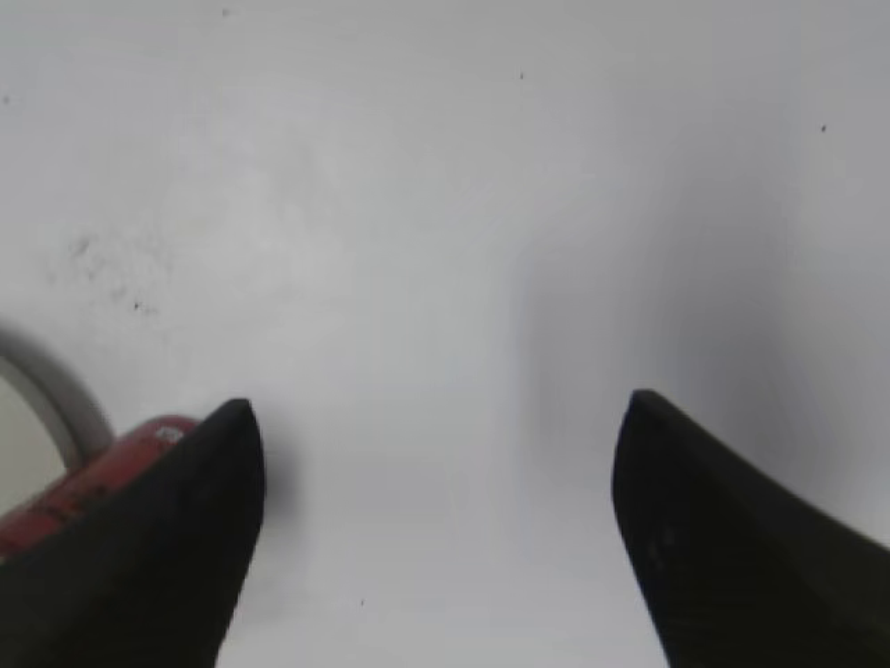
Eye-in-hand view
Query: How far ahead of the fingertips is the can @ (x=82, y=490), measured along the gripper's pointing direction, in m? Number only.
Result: 0.109
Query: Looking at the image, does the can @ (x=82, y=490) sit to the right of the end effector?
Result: no
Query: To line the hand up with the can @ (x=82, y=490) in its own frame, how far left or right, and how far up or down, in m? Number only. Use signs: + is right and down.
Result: [-0.132, 0.094]
